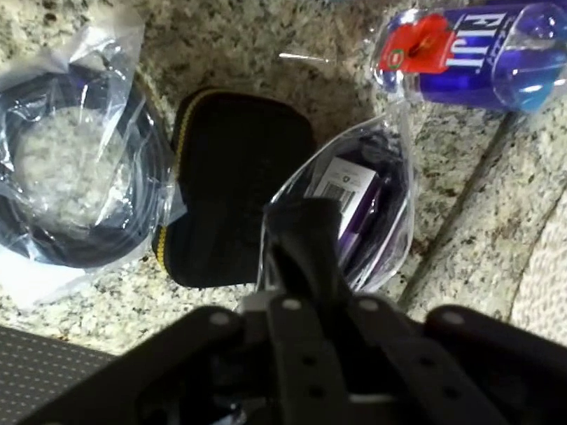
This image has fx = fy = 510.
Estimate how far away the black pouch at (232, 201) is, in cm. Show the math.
Physical size ≈ 13.2 cm
Edges: (217, 285), (253, 96)
Size in the image = √((253 − 217)² + (285 − 96)²) = 192 px
Depth = focal length × physical size ÷ size in the image = 510 × 13.2 ÷ 192 = 35.1 cm
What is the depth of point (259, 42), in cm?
38.0
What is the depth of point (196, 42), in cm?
35.7
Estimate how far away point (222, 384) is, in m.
0.121
